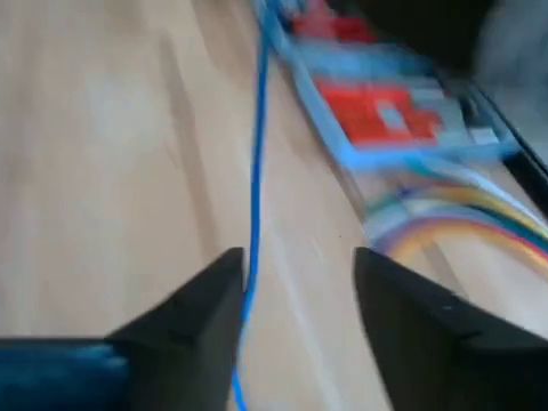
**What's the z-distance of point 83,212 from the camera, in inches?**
The depth is 8.2 in.

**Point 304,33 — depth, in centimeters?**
Estimated at 36.1 cm.

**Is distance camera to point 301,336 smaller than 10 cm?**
no

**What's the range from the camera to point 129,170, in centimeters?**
Roughly 23.3 cm.

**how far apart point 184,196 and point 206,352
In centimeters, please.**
Estimated: 18.0 cm.

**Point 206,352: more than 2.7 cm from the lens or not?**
yes

